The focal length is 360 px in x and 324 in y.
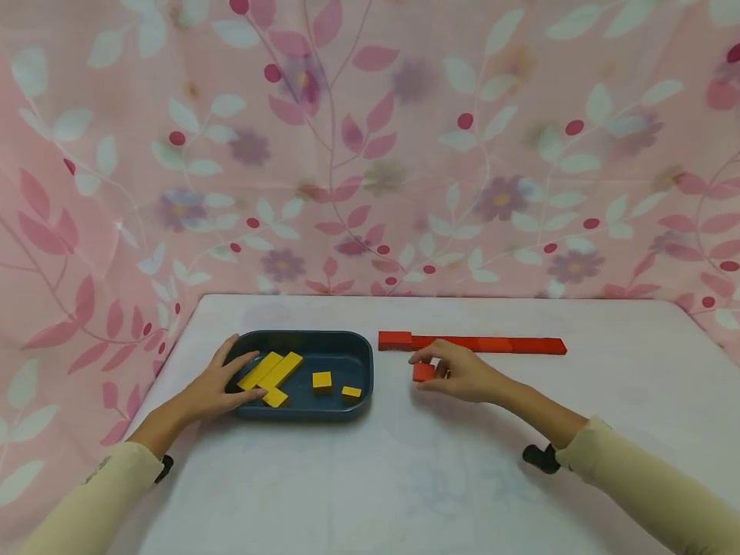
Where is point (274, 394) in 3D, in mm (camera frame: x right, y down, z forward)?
(-149, 203, 550)

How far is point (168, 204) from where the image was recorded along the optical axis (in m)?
0.618

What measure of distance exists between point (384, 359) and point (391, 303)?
0.164 m

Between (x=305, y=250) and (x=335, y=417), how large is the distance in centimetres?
34.6

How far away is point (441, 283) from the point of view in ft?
2.538

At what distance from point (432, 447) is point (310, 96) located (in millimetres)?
590

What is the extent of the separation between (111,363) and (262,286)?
1.150ft

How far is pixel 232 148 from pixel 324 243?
0.245m

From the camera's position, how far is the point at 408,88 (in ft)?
1.686

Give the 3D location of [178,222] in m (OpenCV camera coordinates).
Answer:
(-0.361, -0.115, 0.648)

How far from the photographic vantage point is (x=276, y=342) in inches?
25.90

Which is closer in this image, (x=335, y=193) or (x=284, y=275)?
(x=335, y=193)

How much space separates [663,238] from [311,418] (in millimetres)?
725

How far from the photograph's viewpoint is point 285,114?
20.80 inches

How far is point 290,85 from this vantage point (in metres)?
0.501

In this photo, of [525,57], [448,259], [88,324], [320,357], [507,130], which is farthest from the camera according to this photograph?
[448,259]

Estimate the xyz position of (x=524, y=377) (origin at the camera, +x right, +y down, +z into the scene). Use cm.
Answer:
(24.5, 17.8, 60.1)

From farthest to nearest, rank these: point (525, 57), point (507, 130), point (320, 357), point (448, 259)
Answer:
point (448, 259)
point (320, 357)
point (507, 130)
point (525, 57)

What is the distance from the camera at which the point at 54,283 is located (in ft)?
1.134

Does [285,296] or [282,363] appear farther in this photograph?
[285,296]

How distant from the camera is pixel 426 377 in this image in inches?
21.81

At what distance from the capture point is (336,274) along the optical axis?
2.476 feet

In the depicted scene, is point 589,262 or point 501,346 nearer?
point 501,346
